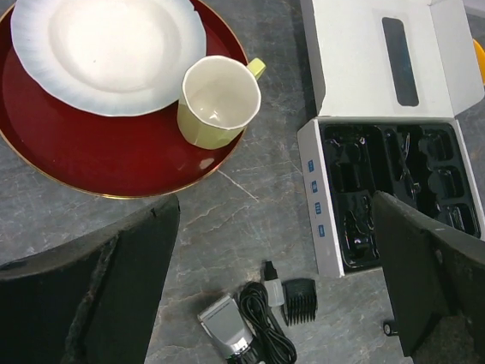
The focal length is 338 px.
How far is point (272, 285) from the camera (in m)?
0.416
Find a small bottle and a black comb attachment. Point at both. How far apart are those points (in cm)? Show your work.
Small bottle: pixel (276, 284), depth ≈ 41.8 cm
Black comb attachment: pixel (300, 300), depth ≈ 42.9 cm
Difference in the image plane ≈ 4.0 cm
Depth difference = 42.9 − 41.8 = 1.1 cm
Distance = √(difference in the image plane² + depth difference²) = √(4.0² + 1.1²) = 4.1 cm
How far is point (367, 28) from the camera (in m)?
0.518
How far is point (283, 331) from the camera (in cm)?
42.3
